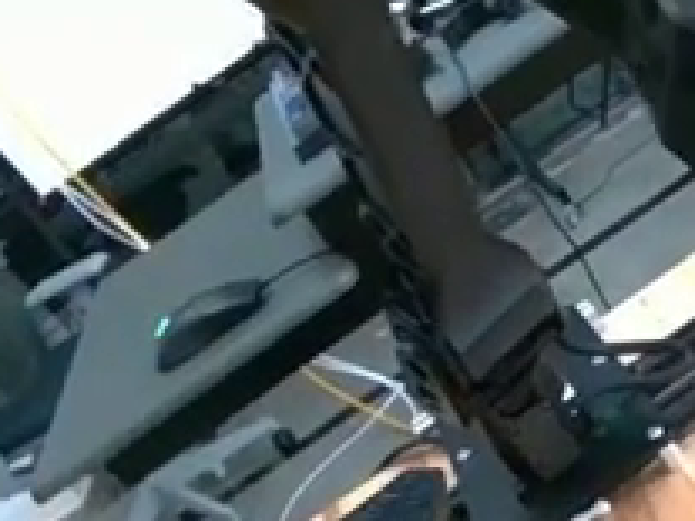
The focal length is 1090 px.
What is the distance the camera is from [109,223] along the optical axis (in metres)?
3.021

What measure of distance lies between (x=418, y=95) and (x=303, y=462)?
2.617 m

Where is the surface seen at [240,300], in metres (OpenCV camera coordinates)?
(-0.093, 0.039, 1.058)

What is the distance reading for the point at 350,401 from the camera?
3.000 meters

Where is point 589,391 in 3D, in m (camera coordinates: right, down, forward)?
(0.142, 0.077, 0.621)

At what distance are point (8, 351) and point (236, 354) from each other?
2.066 meters

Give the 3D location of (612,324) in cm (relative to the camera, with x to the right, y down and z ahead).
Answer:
(18.8, 4.5, 74.8)

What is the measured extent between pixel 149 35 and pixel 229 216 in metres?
1.852

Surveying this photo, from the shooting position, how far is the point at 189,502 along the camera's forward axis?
3005 millimetres

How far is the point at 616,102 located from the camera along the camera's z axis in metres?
3.549

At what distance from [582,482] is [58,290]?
2.801 meters

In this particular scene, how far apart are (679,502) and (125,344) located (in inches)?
30.99

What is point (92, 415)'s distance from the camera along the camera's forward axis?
1.112 m

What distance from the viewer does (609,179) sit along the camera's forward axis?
321.0 centimetres

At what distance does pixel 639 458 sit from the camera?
58.2 cm

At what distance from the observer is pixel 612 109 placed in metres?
3.549

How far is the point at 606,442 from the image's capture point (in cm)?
60.0
